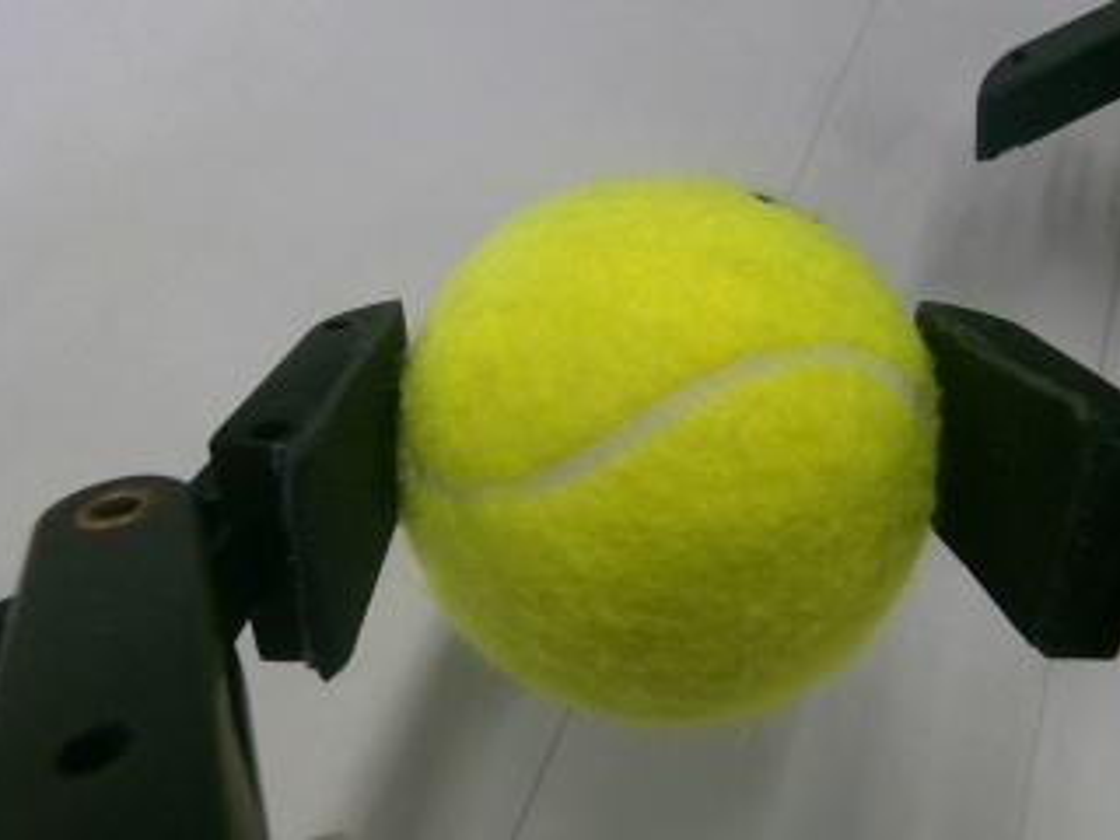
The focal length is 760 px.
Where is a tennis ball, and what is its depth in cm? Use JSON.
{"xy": [673, 397], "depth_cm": 6.0}
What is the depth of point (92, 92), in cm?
18.1
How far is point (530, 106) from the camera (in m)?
0.202
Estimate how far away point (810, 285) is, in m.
0.066
